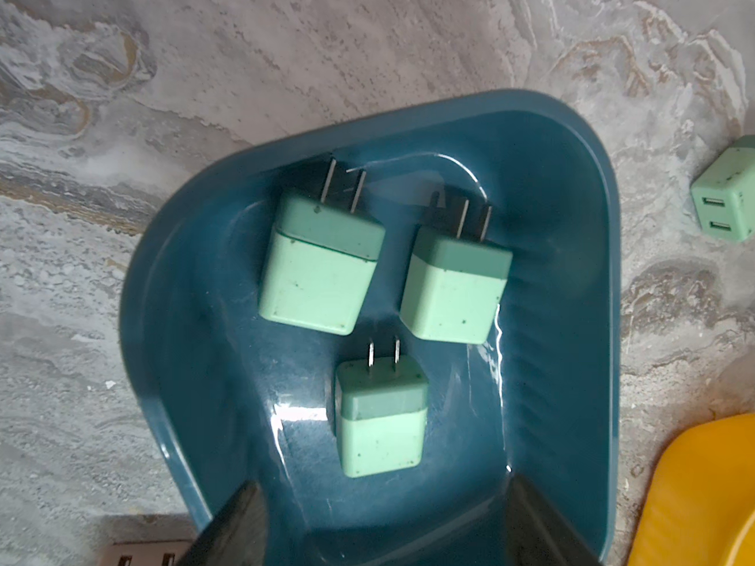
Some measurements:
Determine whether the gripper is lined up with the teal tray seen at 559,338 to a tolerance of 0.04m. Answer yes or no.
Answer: no
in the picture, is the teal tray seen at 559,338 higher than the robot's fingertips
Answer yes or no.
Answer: yes
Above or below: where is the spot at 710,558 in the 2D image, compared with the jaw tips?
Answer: below
